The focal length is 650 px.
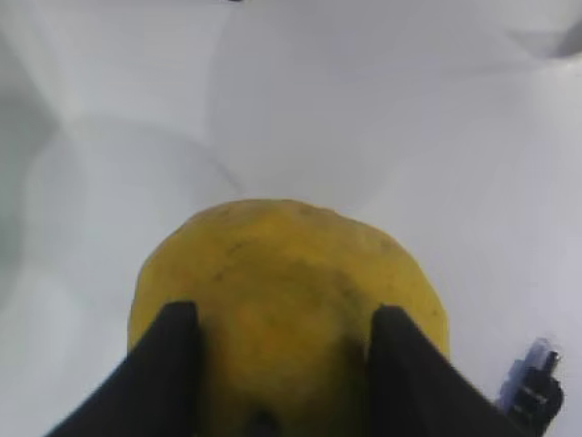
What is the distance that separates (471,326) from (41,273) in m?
0.158

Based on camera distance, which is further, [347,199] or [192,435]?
[347,199]

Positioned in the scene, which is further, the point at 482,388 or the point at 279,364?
the point at 482,388

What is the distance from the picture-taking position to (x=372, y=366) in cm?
11.3

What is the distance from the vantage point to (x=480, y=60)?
237 millimetres

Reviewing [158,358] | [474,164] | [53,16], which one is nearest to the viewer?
[158,358]

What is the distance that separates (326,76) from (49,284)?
12.3 centimetres

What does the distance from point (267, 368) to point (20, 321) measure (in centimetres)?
15.7

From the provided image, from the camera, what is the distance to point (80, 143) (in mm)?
226

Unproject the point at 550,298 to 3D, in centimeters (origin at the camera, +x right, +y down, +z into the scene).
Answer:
(9.7, 3.0, 25.0)

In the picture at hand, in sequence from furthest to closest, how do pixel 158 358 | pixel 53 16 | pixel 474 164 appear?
1. pixel 474 164
2. pixel 53 16
3. pixel 158 358

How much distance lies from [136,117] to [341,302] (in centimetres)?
13.9

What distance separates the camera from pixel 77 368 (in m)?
0.235

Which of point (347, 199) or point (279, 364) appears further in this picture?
point (347, 199)

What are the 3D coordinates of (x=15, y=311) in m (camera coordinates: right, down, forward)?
(-0.097, 0.033, 0.230)

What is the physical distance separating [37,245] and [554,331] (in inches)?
7.56

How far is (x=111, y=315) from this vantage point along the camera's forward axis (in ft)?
0.767

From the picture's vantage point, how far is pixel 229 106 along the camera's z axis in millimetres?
230

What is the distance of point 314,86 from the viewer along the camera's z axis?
232mm

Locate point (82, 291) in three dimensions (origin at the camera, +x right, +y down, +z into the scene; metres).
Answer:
(-0.074, 0.026, 0.232)

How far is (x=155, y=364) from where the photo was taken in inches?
3.74

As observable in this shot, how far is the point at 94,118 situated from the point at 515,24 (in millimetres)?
155

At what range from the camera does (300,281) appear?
11.4cm
